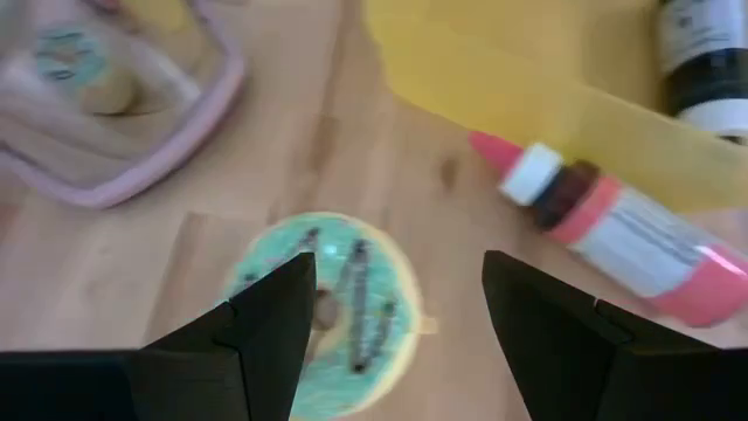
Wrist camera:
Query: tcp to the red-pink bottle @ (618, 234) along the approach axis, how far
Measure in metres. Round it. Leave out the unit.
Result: 0.04
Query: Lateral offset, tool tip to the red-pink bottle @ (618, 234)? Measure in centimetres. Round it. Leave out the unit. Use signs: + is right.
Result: 9
